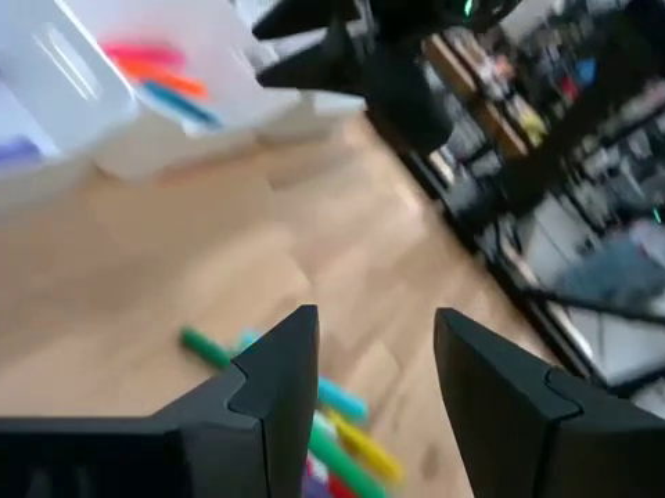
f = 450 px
Query: What's the range from the camera to the spot at [198, 201]?
Result: 38.5 centimetres
Query: How far away does the spot at [108, 104] sit from the point where this was shot?
Result: 28.4 centimetres
Query: Estimate the true distance between the spot at [198, 201] and the spot at [136, 22].
Result: 16.9 centimetres
Query: From the camera, how far is the spot at [649, 325]?
Result: 63.8 centimetres
Query: Say whether the spot at [538, 91] is located less than 350 centimetres from the camera that shot this. Answer yes or no.
Result: yes
